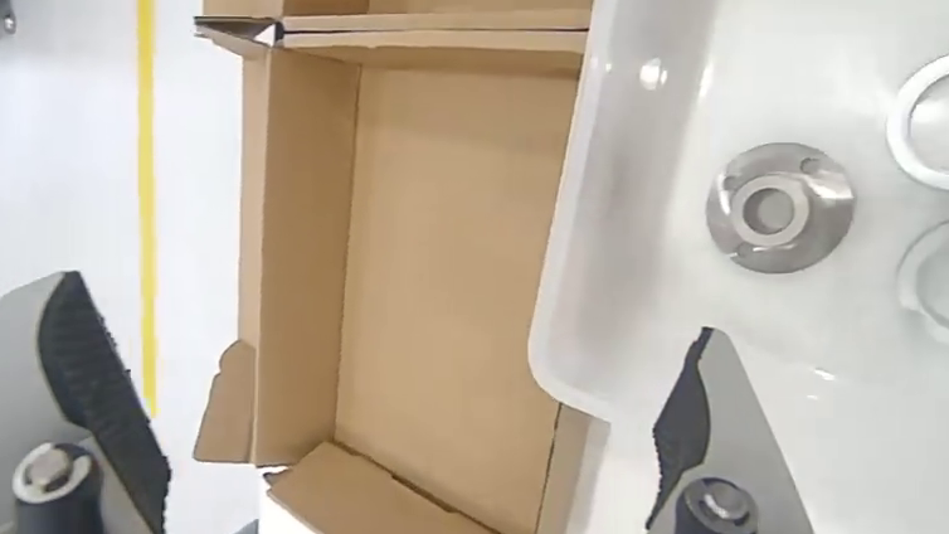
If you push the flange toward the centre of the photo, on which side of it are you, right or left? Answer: right
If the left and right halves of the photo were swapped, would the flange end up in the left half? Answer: yes
